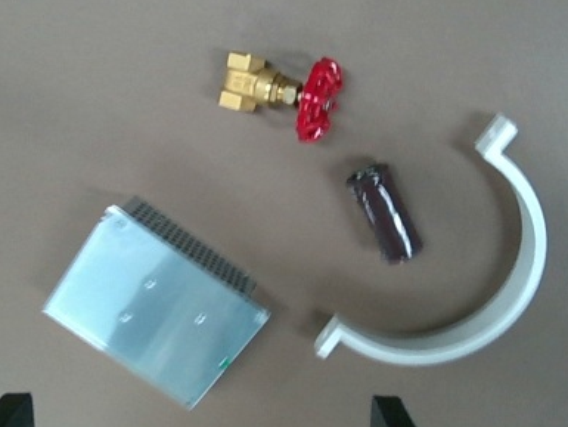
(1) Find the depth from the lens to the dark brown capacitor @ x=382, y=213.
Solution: roughly 37.7 centimeters
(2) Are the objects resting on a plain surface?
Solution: Yes, they are.
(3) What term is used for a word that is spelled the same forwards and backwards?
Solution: Such a word is called a palindrome.
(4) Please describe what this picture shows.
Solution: The picture shows a brass valve, a dark cylindrical component, a silver metal box with a perforated side and a pale curved bracket lying on a plain brownish-grey surface, with two dark gripper tips at the bottom edge.
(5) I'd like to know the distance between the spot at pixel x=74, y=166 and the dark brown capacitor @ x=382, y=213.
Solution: roughly 21.7 centimeters
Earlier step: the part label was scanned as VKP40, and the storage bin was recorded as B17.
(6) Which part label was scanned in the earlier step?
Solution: The scanned part label was VKP40.
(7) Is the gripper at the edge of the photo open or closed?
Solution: It is open.
